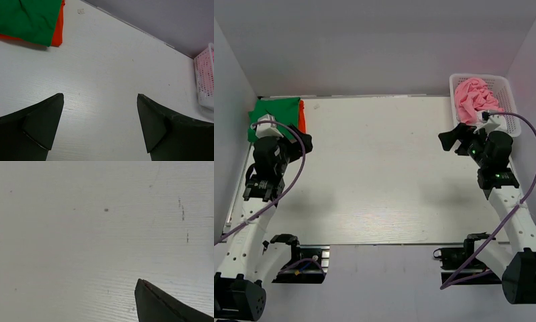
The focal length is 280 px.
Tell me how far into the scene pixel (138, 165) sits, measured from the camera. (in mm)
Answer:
448 mm
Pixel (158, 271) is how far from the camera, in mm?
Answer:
365 mm
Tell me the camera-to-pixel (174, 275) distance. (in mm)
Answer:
356 mm
